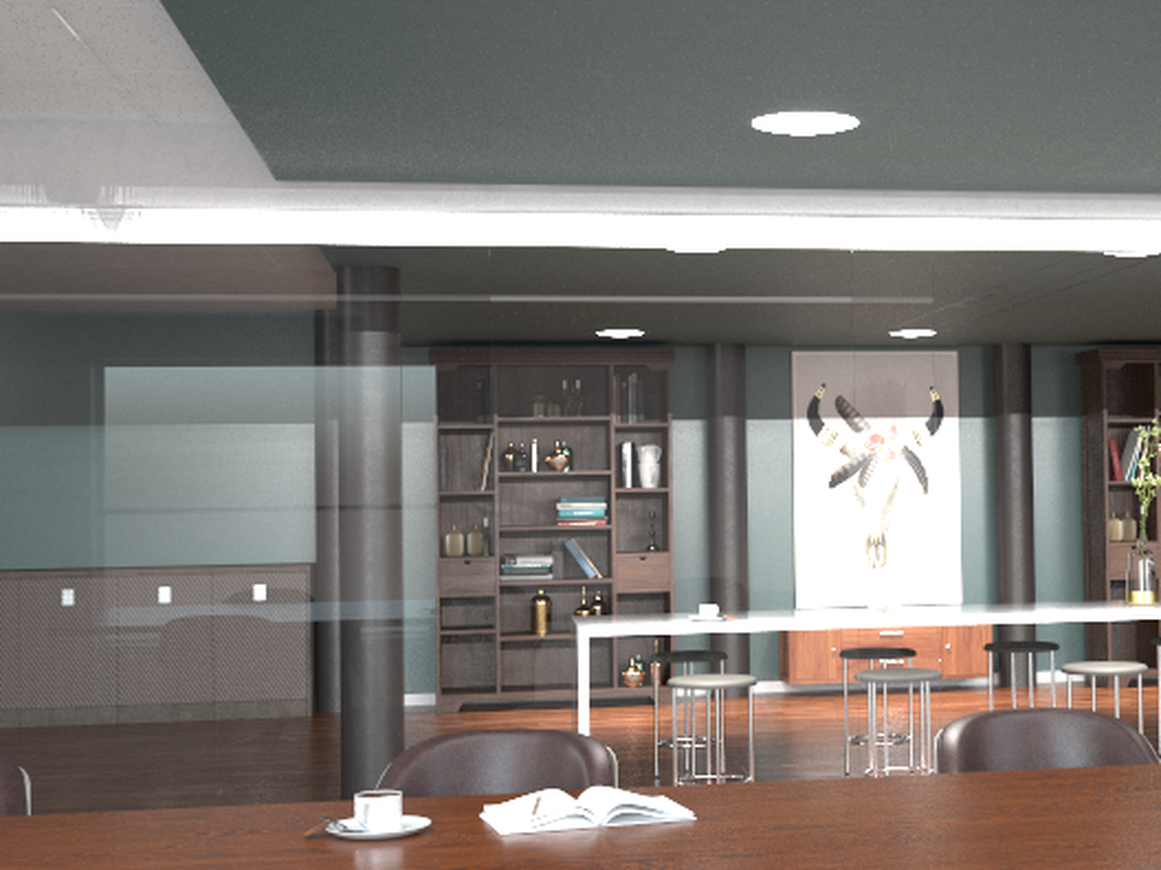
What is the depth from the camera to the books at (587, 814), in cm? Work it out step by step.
Edges: (481, 816), (677, 803)
Actual span across the view: about 28.9 cm
Apparent span = sqrt((677 - 481)^2 + (816 - 803)^2) = 196 px
Focal length: about 1950 px
Depth = focal length * actual span / apparent span = 1950 * 28.9 / 196 = 287.5 cm
